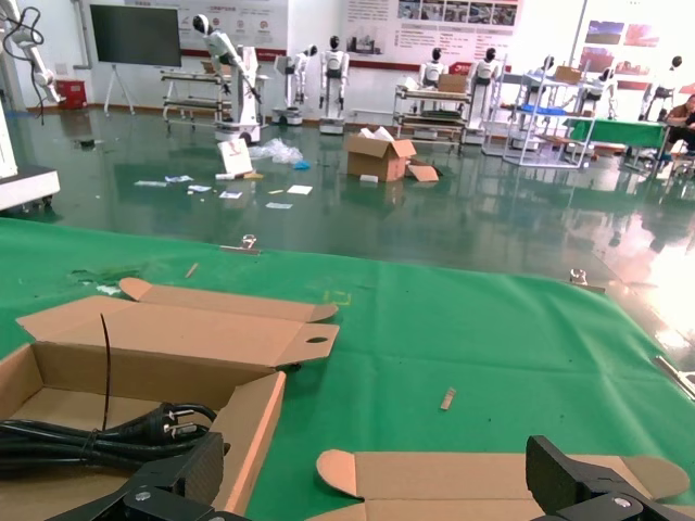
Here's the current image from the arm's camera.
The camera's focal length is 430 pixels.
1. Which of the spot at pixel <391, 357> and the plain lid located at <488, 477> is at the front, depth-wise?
plain lid located at <488, 477>
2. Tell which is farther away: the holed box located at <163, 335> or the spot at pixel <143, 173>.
spot at pixel <143, 173>
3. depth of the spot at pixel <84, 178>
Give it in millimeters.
3451
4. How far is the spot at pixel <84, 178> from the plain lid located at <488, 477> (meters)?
3.948
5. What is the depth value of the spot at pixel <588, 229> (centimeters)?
326.4
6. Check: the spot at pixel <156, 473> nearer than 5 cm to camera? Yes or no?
No
